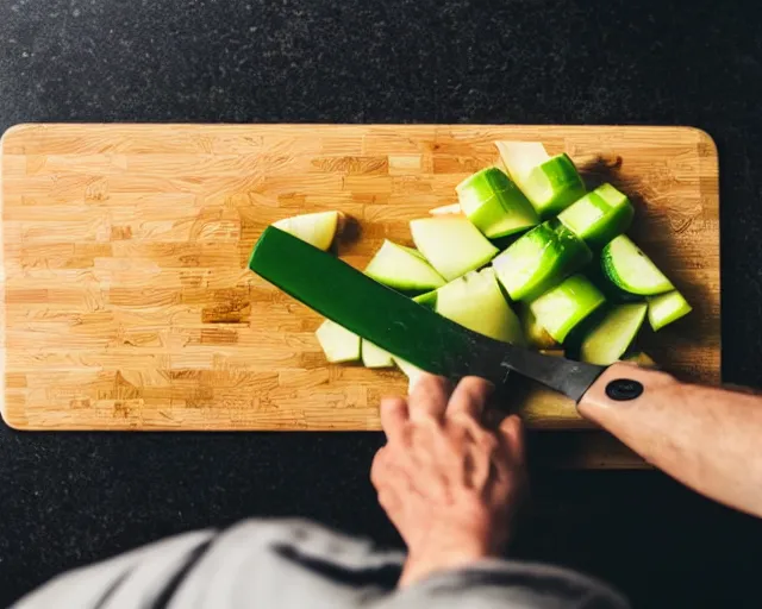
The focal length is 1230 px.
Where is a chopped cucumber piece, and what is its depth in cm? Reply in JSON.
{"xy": [541, 261], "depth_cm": 62.1}
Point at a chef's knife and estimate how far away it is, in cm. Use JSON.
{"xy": [410, 322], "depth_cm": 62.9}
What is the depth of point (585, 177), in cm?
65.1
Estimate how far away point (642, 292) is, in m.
0.630
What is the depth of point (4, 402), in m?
0.654
